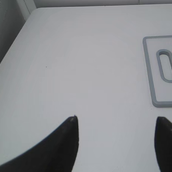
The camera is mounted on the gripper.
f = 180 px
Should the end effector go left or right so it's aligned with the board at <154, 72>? right
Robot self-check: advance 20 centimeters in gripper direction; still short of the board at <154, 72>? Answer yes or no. yes
